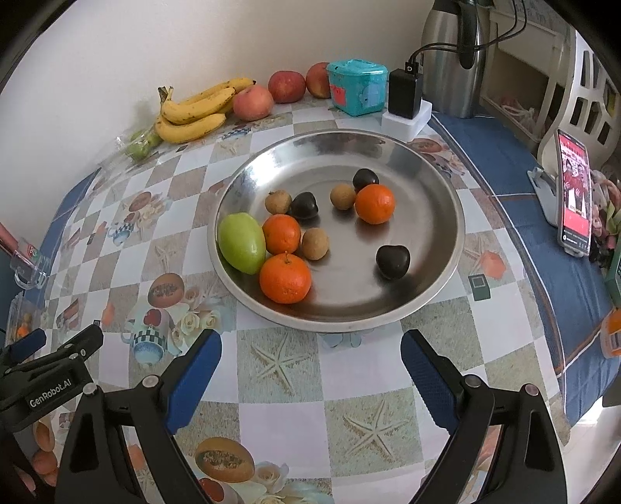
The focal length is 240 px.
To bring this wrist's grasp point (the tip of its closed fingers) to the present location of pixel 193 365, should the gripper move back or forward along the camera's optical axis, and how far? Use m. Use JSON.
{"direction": "back", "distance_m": 0.050}

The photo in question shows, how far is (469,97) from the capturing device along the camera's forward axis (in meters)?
0.280

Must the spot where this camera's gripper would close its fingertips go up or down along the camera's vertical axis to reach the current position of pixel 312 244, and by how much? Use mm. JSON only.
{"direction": "up", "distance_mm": 54}

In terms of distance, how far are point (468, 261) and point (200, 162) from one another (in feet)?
1.241

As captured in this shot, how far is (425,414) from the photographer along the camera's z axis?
0.134 meters

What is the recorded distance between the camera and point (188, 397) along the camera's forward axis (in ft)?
0.230

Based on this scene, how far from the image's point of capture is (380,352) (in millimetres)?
163

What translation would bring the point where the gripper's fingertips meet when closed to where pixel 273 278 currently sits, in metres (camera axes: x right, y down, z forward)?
(-0.027, -0.028, 0.040)

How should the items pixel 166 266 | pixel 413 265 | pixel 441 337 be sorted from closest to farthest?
pixel 441 337
pixel 413 265
pixel 166 266

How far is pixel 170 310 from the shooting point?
20.6 cm

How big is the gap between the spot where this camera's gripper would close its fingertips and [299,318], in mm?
26

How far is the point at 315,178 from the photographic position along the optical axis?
0.259 metres

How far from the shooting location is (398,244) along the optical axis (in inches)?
8.08

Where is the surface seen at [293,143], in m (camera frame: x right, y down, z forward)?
(-0.019, -0.146, 0.254)

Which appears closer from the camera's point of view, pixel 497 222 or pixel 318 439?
pixel 318 439

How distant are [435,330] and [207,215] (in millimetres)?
263

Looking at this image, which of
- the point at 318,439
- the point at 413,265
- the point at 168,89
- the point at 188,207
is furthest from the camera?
the point at 168,89

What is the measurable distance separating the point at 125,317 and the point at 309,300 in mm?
214

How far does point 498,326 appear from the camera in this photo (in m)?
0.152

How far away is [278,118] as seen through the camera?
347 mm

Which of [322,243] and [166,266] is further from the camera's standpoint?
[166,266]

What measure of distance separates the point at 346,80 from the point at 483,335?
1.186 feet

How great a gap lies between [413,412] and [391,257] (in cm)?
12.0

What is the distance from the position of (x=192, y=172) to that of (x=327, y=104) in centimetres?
26.3

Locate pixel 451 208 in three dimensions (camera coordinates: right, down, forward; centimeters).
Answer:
(12.7, -5.2, 18.1)

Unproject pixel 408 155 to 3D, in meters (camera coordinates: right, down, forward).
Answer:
(0.107, -0.121, 0.223)

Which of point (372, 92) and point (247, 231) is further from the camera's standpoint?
point (372, 92)
